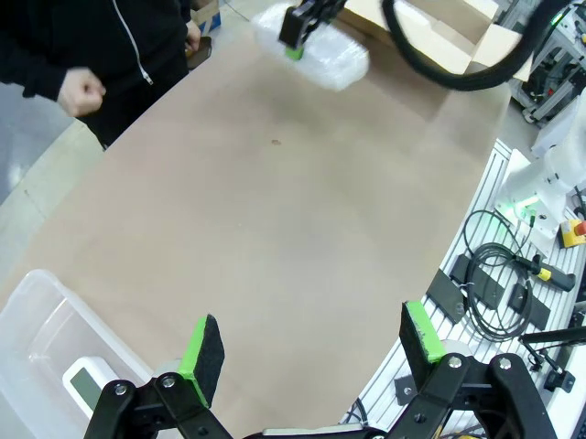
> From this vantage point, how far off is the bare clock at pixel column 87, row 385?
Close to 14.5 inches.
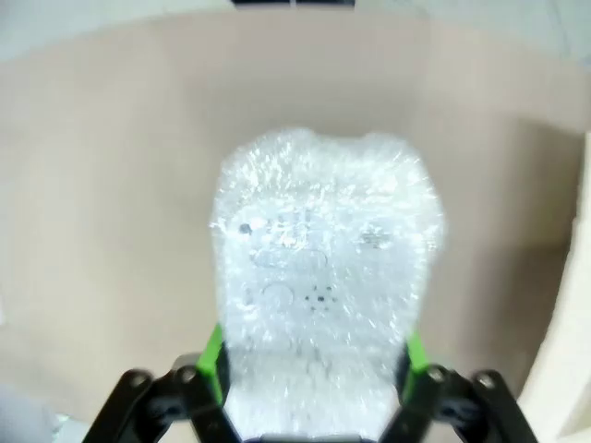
> From this vantage point, how far off is the spot at column 71, row 278?
Close to 14.1 inches.
